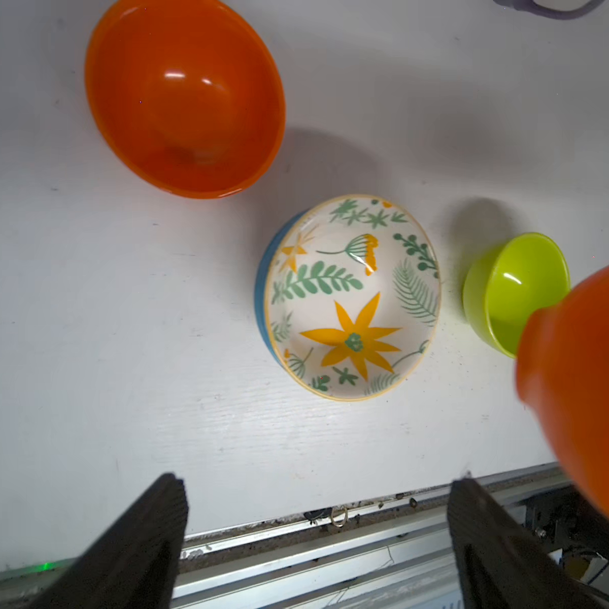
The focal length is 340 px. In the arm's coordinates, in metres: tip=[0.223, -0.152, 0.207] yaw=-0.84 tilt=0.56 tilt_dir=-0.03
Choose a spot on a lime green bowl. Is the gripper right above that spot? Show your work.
Lime green bowl: pixel (517, 280)
Going straight down, the gripper lands at: (225, 347)
Gap right in the picture ≈ 0.286 m
Gap up in the picture ≈ 0.048 m
Picture right, in the arm's axes = (cos(yaw), sin(yaw)) = (cos(-0.84), sin(-0.84)) = (0.667, -0.745)
Picture up, in the arm's axes = (-sin(yaw), cos(yaw)) = (0.745, 0.667)
Move = gap right × picture right + gap up × picture up = 0.286 × (0.667, -0.745) + 0.048 × (0.745, 0.667) = (0.227, -0.181) m
New position = tip + move = (0.223, -0.152) + (0.227, -0.181) = (0.450, -0.333) m
Length of the move = √(0.227² + (-0.181)²) = 0.290 m
Lined up (within 0.02 m)? 0.290 ≥ 0.02, so no
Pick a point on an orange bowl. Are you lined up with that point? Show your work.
Orange bowl: pixel (186, 100)
Going straight down, the gripper lands at: (225, 347)
Gap right in the picture ≈ -0.025 m
Gap up in the picture ≈ 0.170 m
Picture right, in the arm's axes = (cos(yaw), sin(yaw)) = (cos(-0.84), sin(-0.84)) = (0.667, -0.745)
Picture up, in the arm's axes = (-sin(yaw), cos(yaw)) = (0.745, 0.667)
Move = gap right × picture right + gap up × picture up = -0.025 × (0.667, -0.745) + 0.170 × (0.745, 0.667) = (0.110, 0.132) m
New position = tip + move = (0.223, -0.152) + (0.110, 0.132) = (0.333, -0.020) m
Length of the move = √(0.110² + 0.132²) = 0.172 m
Lined up (within 0.02 m)? 0.172 ≥ 0.02, so no
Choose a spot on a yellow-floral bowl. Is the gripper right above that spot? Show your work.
Yellow-floral bowl: pixel (348, 295)
Going straight down, the gripper lands at: (225, 347)
Gap right in the picture ≈ 0.085 m
Gap up in the picture ≈ 0.041 m
Picture right, in the arm's axes = (cos(yaw), sin(yaw)) = (cos(-0.84), sin(-0.84)) = (0.667, -0.745)
Picture up, in the arm's axes = (-sin(yaw), cos(yaw)) = (0.745, 0.667)
Move = gap right × picture right + gap up × picture up = 0.085 × (0.667, -0.745) + 0.041 × (0.745, 0.667) = (0.087, -0.036) m
New position = tip + move = (0.223, -0.152) + (0.087, -0.036) = (0.310, -0.188) m
Length of the move = √(0.087² + (-0.036)²) = 0.094 m
Lined up (within 0.02 m)? 0.094 ≥ 0.02, so no
